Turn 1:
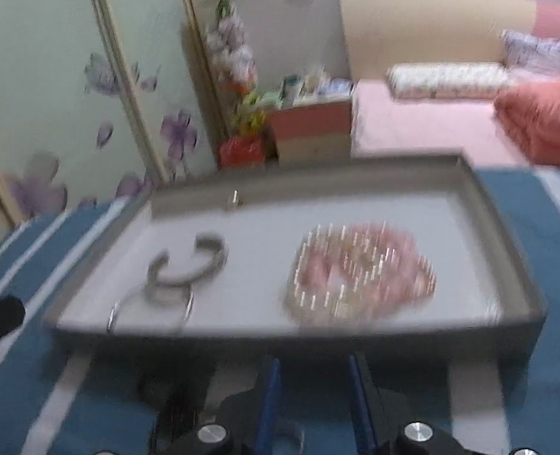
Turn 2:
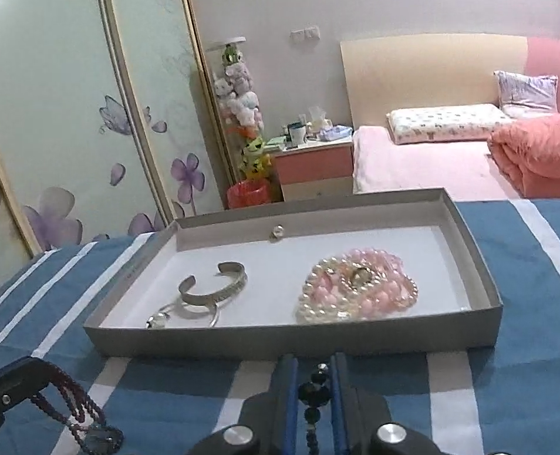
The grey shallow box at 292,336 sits 0.22 m from the camera.
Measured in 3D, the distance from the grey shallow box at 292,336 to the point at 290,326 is 0.01 m.
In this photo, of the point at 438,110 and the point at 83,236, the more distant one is the point at 438,110.
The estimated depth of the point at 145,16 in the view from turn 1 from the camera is 1.51 m.
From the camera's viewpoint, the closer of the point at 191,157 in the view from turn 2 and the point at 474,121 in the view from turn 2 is the point at 474,121 in the view from turn 2.
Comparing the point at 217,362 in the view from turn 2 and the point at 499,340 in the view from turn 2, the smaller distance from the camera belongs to the point at 499,340 in the view from turn 2.
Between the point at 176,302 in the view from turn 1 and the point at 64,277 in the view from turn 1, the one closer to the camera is the point at 176,302 in the view from turn 1.
